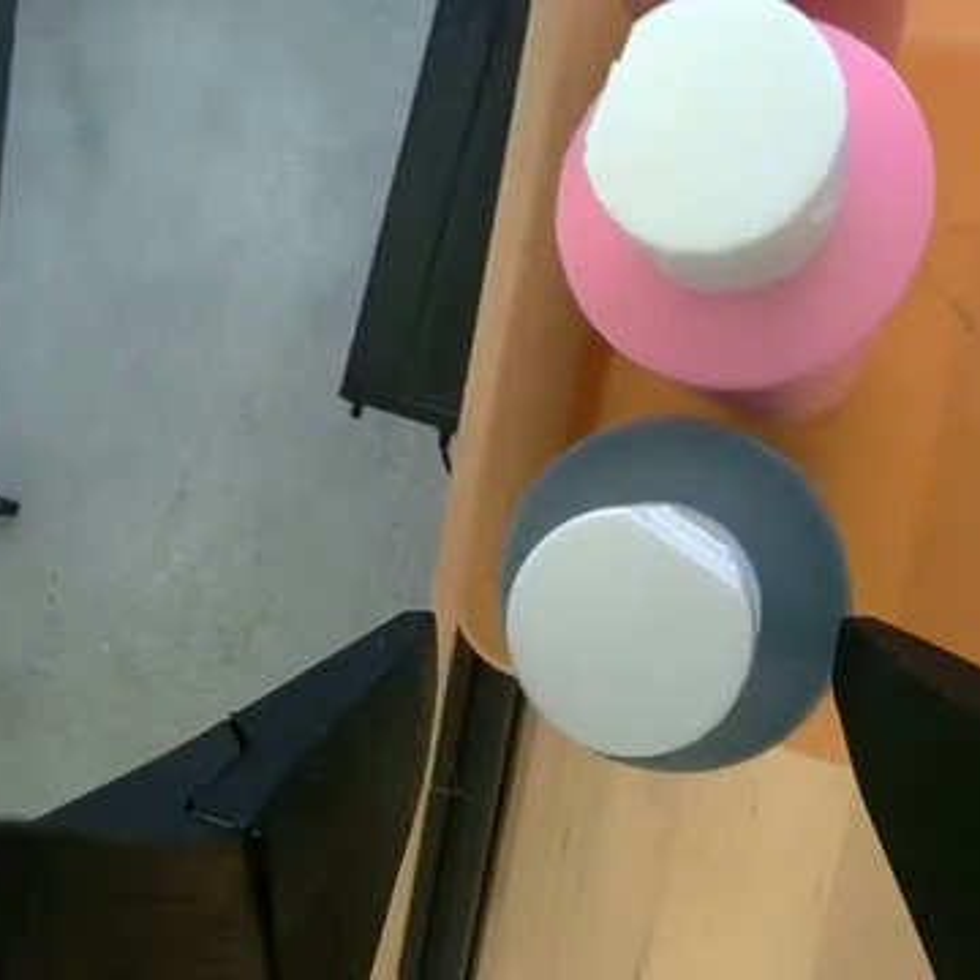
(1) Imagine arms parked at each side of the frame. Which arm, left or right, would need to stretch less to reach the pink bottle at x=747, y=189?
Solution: right
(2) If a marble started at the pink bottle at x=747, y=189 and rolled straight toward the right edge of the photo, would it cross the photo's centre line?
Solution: no
